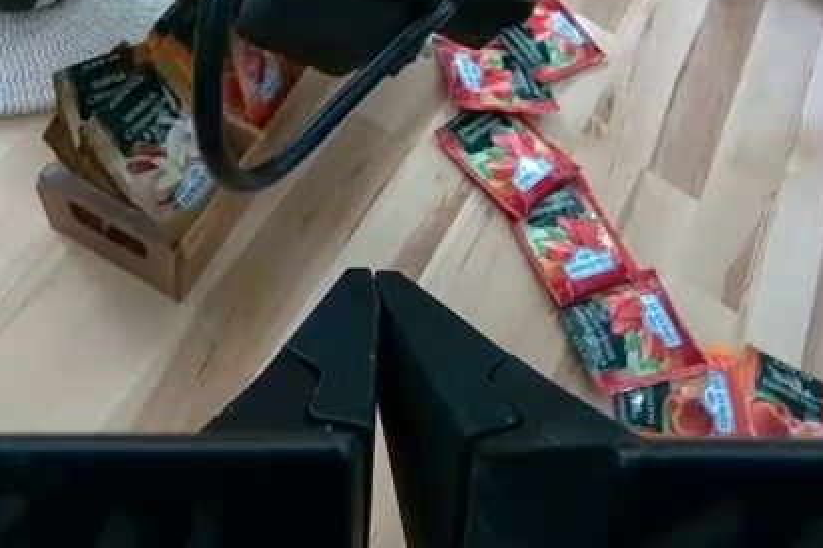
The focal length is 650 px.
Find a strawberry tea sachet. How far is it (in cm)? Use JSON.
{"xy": [581, 257], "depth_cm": 37.9}
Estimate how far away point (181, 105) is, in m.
0.315
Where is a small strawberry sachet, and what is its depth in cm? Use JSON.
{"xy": [516, 165], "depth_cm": 40.1}
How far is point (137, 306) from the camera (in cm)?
32.2
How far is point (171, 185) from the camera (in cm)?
30.4
